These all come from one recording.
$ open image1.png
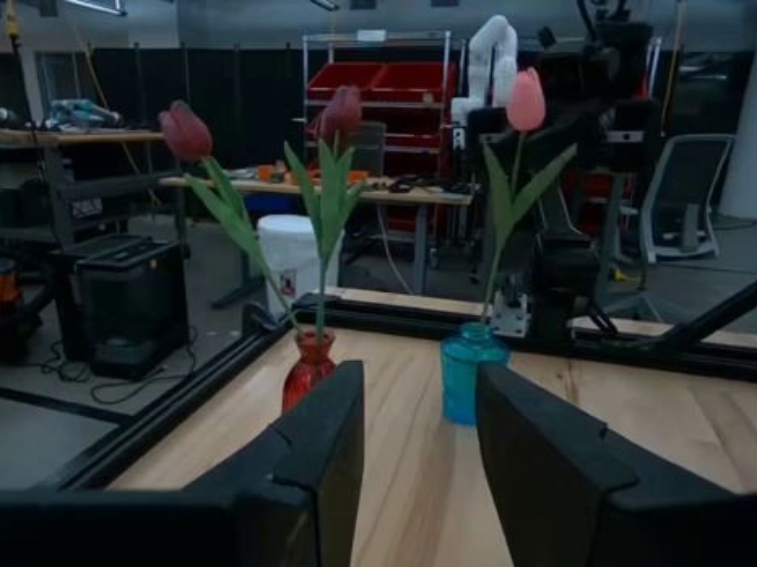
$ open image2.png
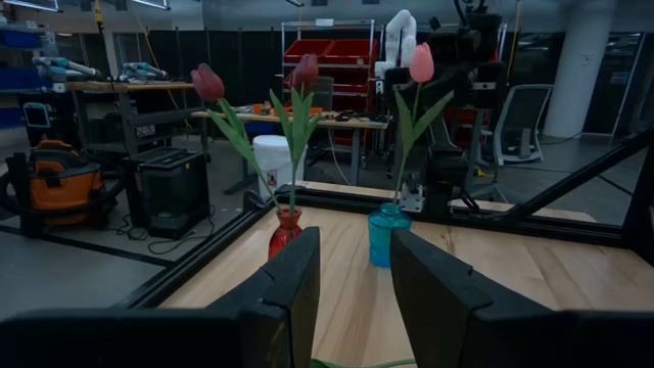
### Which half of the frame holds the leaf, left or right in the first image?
Right

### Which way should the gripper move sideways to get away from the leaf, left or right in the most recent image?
Left

